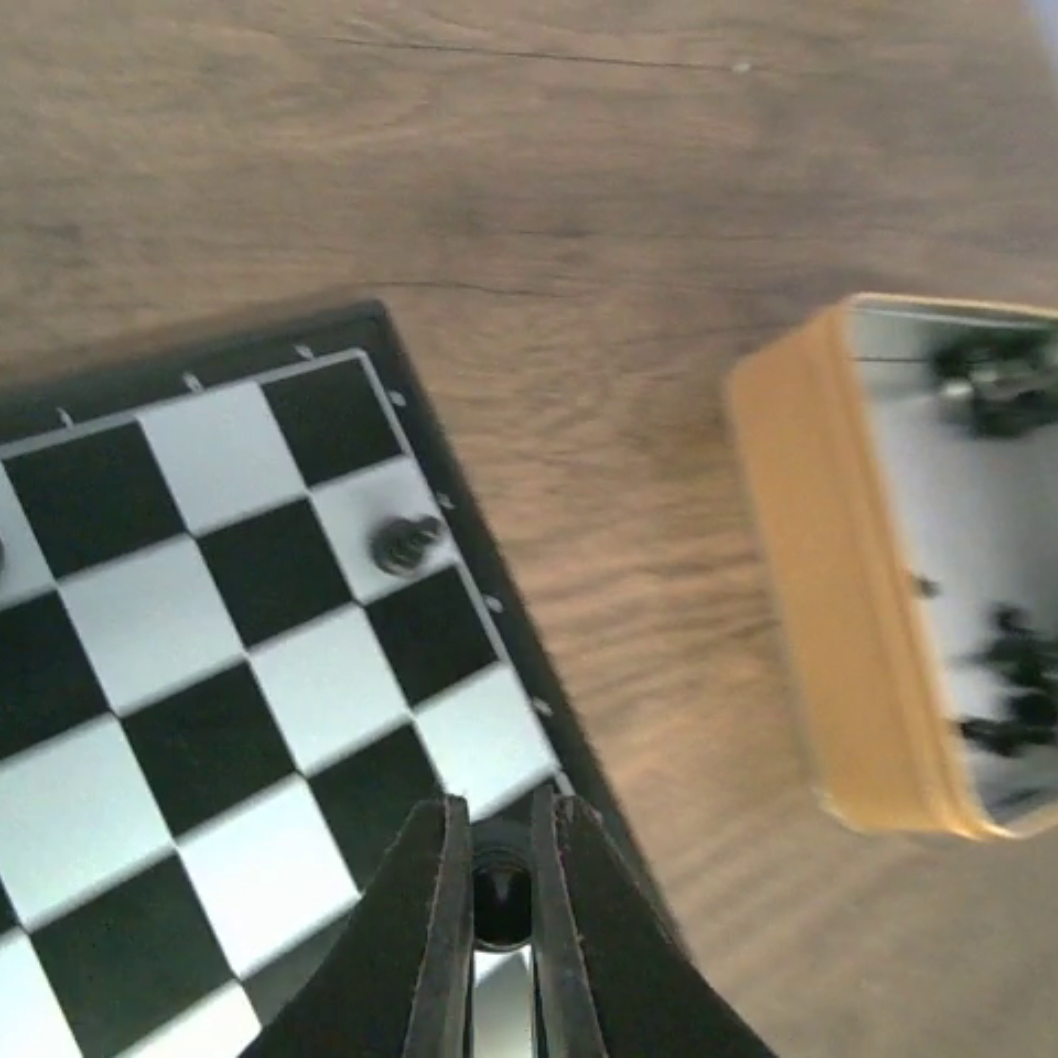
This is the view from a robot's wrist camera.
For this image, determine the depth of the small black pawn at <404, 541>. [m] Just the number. 0.224
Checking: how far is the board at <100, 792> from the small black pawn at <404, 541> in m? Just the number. 0.091
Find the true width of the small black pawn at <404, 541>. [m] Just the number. 0.019
